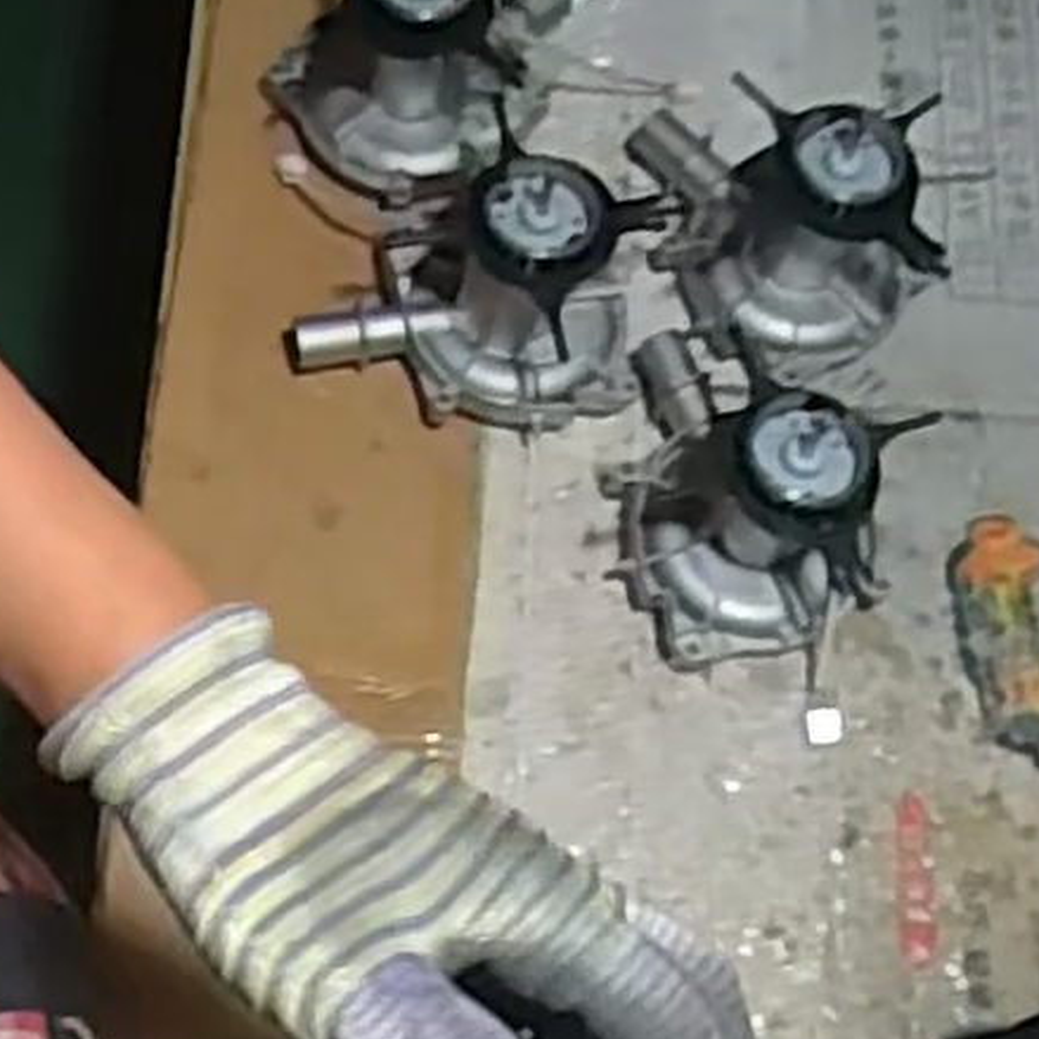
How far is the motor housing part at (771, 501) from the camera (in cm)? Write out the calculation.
Edge pixels: (773, 382), (685, 671)
Real size ≈ 13.0 cm
Size in the image = √((773 − 685)² + (671 − 382)²) = 302 px
Focal length ≈ 1620 px
Depth = focal length × real size / size in the image = 1620 × 13.0 / 302 = 69.7 cm
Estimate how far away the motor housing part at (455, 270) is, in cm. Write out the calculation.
Edge pixels: (303, 314), (611, 411)
Real size ≈ 14.6 cm
Size in the image = √((611 − 303)² + (411 − 314)²) = 323 px
Depth = focal length × real size / size in the image = 1620 × 14.6 / 323 = 73.2 cm
